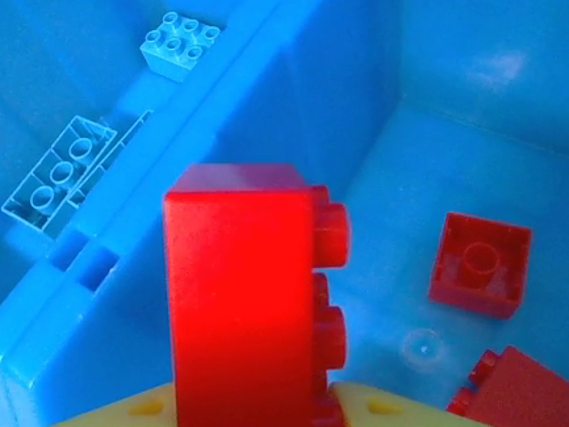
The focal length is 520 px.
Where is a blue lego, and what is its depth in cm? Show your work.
Position in the image: (172, 47)
Edge pixels: (153, 70), (196, 20)
Size in the image = √((196 - 153)² + (70 - 20)²) = 66 px
Physical size ≈ 3.8 cm
Depth = focal length × physical size / size in the image = 520 × 3.8 / 66 = 29.9 cm
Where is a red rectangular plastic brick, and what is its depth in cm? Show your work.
Position in the image: (480, 271)
Edge pixels: (472, 310), (491, 221)
Size in the image = √((491 - 472)² + (310 - 221)²) = 91 px
Physical size ≈ 3.6 cm
Depth = focal length × physical size / size in the image = 520 × 3.6 / 91 = 20.6 cm
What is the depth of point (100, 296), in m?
0.125
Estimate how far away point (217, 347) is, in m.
0.071
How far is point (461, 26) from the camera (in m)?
0.203
